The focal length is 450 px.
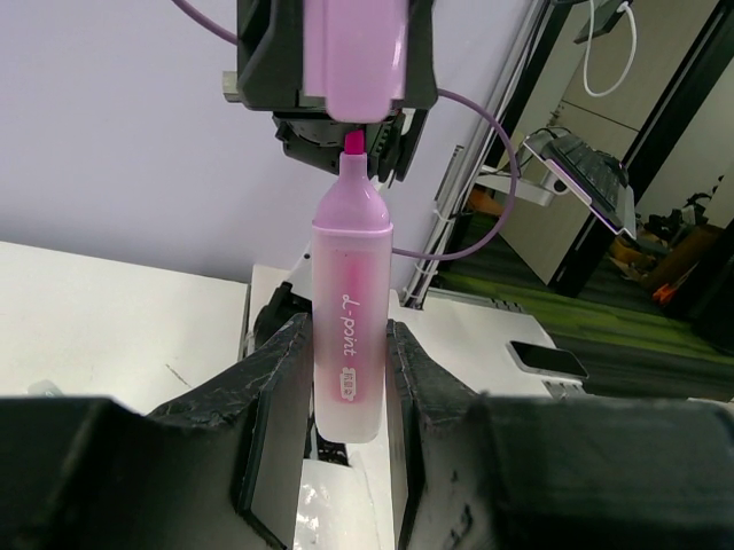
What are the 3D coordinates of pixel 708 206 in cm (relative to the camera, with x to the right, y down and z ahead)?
(280.5, -59.5, 366.0)

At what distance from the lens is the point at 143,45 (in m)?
0.59

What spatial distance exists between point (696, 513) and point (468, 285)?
290.8 cm

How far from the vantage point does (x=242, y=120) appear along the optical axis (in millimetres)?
664

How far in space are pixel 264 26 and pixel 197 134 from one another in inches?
22.33

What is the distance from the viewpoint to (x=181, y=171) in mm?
689

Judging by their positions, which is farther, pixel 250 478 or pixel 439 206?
pixel 439 206

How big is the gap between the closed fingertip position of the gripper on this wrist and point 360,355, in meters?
0.01

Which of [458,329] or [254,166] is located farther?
[458,329]

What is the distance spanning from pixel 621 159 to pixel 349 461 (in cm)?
289.4

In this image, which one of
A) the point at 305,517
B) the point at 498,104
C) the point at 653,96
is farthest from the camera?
the point at 653,96

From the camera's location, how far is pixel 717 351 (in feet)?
10.81

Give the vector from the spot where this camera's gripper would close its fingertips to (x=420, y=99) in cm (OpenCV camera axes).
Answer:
(2.5, -8.1, 1.1)

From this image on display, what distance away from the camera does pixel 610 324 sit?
10.122 ft

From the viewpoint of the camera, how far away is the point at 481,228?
12.506ft

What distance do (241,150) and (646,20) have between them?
3.00 metres

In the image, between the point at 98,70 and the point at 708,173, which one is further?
the point at 708,173

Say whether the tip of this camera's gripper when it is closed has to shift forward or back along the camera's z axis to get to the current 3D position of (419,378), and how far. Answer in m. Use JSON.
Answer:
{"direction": "back", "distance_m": 0.056}

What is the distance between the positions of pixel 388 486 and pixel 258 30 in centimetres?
48.6

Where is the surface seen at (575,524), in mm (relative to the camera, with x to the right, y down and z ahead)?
(13, 16, 29)

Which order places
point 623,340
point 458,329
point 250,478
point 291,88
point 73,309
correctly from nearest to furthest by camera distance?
point 250,478
point 291,88
point 73,309
point 458,329
point 623,340

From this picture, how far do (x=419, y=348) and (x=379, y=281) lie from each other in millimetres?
25

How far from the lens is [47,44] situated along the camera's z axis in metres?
0.58

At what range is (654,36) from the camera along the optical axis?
2.59m

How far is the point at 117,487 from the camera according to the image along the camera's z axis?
4.1 cm

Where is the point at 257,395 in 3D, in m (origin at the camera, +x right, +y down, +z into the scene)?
(-0.020, 0.022, 0.083)

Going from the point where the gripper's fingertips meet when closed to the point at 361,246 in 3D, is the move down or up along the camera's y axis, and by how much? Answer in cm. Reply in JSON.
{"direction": "up", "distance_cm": 2.6}
